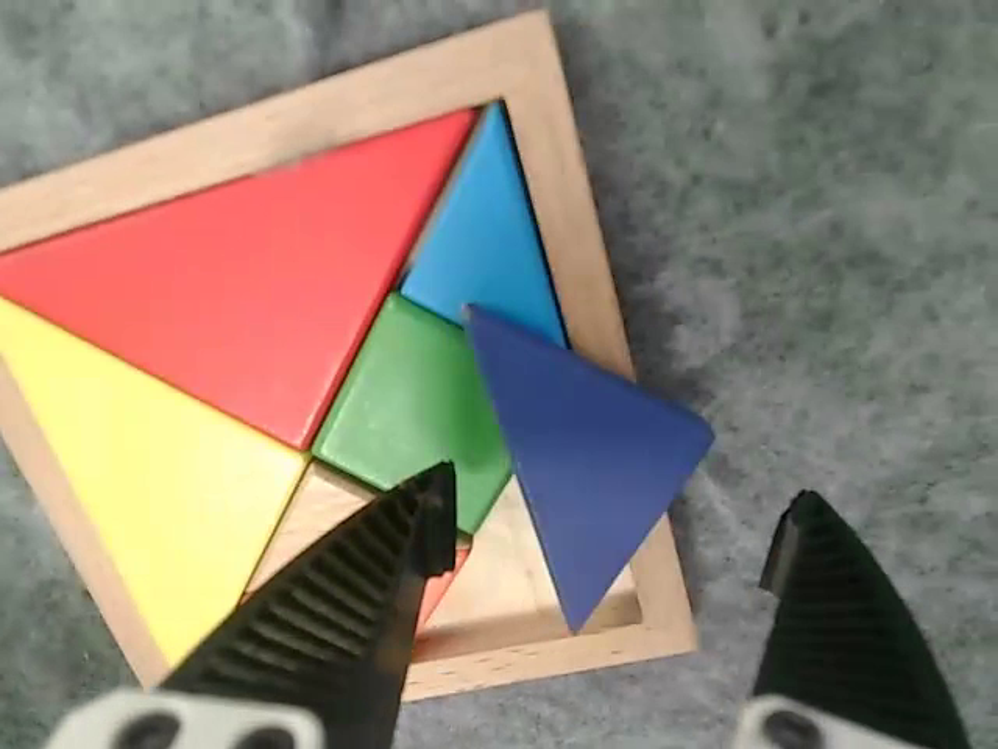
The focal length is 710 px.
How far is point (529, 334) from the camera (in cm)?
12.2
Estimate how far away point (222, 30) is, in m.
0.122
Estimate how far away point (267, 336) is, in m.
0.129
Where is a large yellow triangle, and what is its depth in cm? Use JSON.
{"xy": [181, 490], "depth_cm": 14.2}
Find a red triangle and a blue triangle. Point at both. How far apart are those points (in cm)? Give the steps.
Red triangle: pixel (240, 289), depth ≈ 12.6 cm
Blue triangle: pixel (479, 256), depth ≈ 12.1 cm
Offset across the image ≈ 4.3 cm
Depth offset = 12.6 - 12.1 = 0.5 cm
Distance = sqrt(offset across the image^2 + depth offset^2) = sqrt(4.3^2 + 0.5^2) = 4.3 cm
